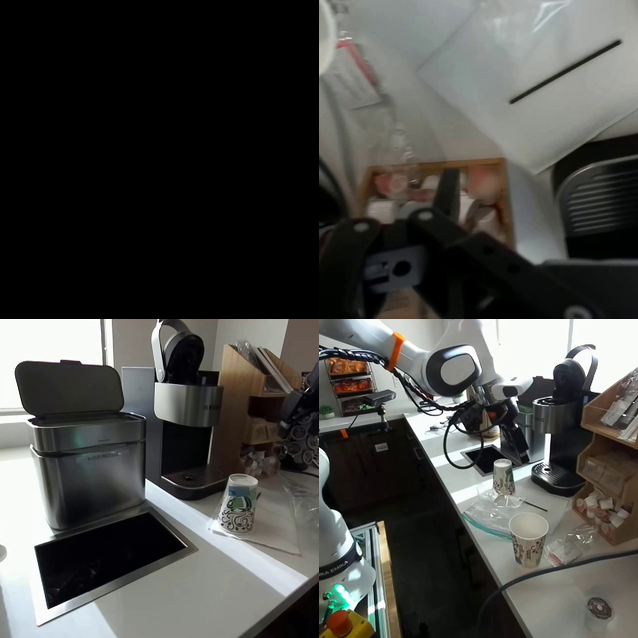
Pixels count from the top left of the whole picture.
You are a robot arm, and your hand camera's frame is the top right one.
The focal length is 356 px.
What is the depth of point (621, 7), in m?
0.31
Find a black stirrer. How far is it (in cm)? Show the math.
Pixel: (565, 71)
Opposite edges: (508, 102), (621, 40)
Apparent size = √((621 − 508)² + (102 − 40)²) = 129 px
Real size ≈ 12.1 cm
Depth = focal length × real size ÷ apparent size = 356 × 12.1 ÷ 129 = 33.4 cm
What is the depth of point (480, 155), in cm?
42.2
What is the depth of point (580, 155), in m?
0.40
